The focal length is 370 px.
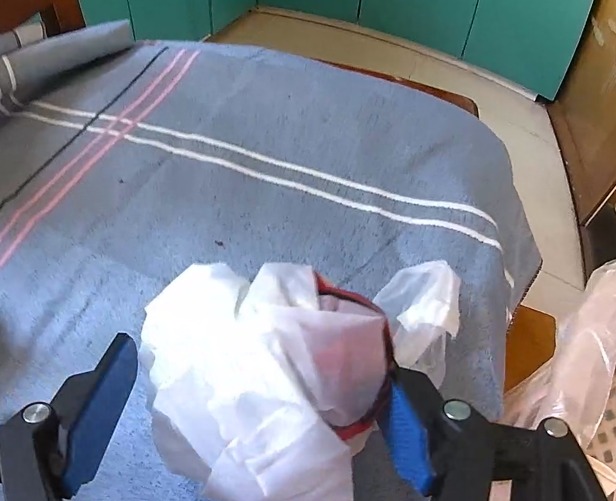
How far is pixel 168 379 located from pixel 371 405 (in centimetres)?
5.6

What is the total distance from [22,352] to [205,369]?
0.11 m

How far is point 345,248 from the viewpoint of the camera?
16.9 cm

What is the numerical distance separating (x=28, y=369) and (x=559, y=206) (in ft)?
3.86

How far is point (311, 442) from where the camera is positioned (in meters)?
0.08

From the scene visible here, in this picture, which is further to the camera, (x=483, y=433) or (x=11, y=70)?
(x=11, y=70)

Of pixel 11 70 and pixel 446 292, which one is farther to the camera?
pixel 11 70

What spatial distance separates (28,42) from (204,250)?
25.5 centimetres

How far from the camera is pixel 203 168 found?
0.631ft

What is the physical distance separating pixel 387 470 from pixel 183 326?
3.50 inches

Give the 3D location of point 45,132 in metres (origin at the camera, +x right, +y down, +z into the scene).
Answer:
(-0.183, -0.085, 0.205)

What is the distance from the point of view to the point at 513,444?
70 mm

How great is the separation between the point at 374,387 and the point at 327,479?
29 millimetres

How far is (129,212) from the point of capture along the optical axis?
6.76 inches

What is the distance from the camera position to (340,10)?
123.2cm

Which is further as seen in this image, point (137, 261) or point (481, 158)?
point (481, 158)

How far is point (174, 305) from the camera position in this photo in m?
0.10

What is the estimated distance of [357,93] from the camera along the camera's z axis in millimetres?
233

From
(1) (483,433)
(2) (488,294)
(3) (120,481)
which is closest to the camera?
(1) (483,433)

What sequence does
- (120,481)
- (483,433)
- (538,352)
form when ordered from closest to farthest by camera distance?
(483,433) < (120,481) < (538,352)

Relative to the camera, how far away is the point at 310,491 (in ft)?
0.25

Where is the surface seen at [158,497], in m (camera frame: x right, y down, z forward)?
(-0.048, 0.088, 0.101)

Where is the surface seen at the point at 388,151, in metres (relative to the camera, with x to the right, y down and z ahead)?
(0.047, -0.056, 0.205)
